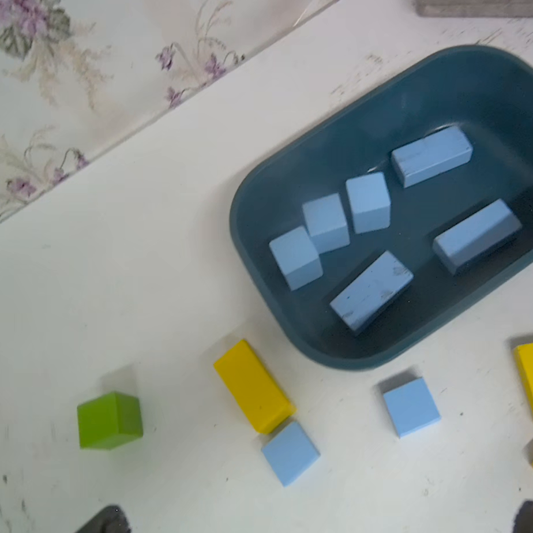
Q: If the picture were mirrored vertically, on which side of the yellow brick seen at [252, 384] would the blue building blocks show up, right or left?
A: right
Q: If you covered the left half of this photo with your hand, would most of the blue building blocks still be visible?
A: yes
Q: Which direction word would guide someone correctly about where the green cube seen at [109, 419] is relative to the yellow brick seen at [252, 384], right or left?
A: left
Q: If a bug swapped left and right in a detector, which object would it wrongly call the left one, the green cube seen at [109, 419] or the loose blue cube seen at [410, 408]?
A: the loose blue cube
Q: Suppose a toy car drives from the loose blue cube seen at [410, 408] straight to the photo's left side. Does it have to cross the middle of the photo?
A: yes
